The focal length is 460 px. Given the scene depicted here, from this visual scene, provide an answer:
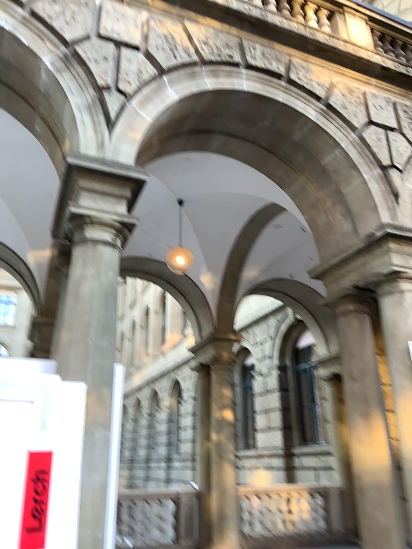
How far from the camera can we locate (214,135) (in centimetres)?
482

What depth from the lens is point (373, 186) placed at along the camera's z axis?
4766 millimetres

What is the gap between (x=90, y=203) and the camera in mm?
3395

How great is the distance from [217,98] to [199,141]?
0.49 m

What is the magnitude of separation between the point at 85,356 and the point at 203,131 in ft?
8.98

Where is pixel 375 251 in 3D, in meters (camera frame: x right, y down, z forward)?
(1.73, -0.18, 4.65)

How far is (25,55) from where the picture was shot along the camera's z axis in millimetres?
3799

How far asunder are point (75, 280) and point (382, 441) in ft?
10.8

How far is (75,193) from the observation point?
3.48 metres

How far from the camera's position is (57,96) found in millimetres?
3875

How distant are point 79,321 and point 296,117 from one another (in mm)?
3111

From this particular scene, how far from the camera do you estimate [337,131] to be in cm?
482

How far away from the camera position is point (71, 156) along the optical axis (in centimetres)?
360

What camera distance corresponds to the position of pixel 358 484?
14.6 feet

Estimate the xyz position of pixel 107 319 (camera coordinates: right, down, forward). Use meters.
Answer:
(-0.68, 0.35, 3.18)

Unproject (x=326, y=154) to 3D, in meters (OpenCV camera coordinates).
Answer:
(1.29, -1.22, 4.87)

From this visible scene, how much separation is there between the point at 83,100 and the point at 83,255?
1.38m

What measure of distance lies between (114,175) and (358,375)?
317cm
